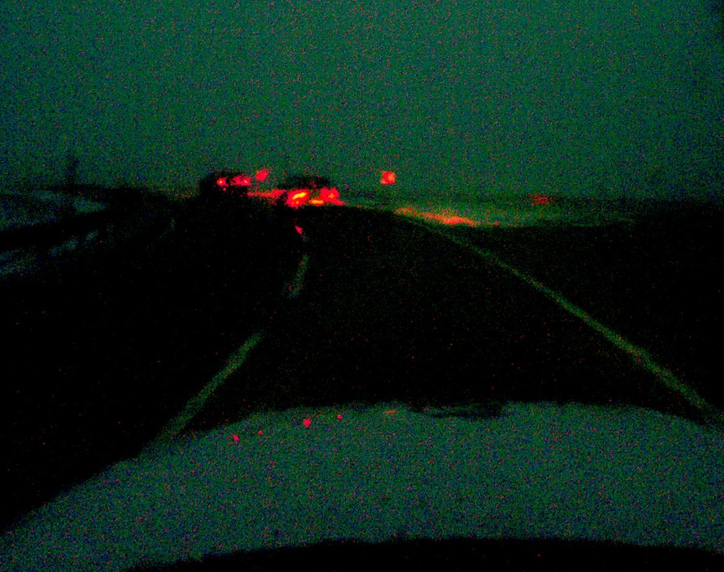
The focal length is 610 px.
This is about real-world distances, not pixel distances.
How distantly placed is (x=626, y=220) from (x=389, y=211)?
8.59 m

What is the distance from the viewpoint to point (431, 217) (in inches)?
772

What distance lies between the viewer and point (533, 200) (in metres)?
21.3

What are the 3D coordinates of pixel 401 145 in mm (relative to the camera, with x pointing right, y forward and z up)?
(1577, 24671, 5581)

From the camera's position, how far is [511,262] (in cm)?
1020

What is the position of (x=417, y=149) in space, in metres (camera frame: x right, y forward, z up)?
(2.21, 24.58, 5.41)

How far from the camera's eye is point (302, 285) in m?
9.27

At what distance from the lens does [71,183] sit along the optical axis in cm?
1225

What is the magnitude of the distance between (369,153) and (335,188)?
3.61 m

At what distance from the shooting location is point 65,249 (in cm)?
1245

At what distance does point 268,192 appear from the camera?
40.2m

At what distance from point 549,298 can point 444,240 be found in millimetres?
6552

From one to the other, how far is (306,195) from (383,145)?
4.71 metres

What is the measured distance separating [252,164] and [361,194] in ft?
54.0

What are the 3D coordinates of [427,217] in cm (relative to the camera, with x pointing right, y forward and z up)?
(214, 2006, 216)

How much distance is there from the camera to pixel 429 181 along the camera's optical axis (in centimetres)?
2474

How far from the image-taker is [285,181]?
35513 millimetres
